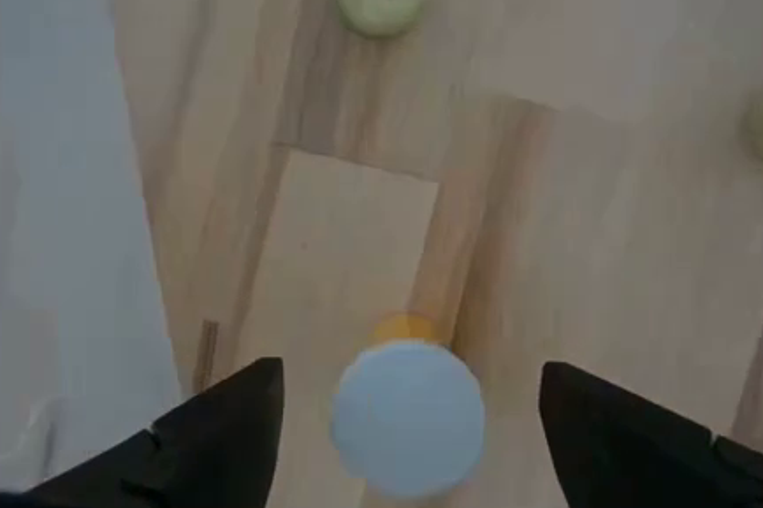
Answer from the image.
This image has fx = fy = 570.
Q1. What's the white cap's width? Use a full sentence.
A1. To grasp the white cap, the gripper must open about 25 mm.

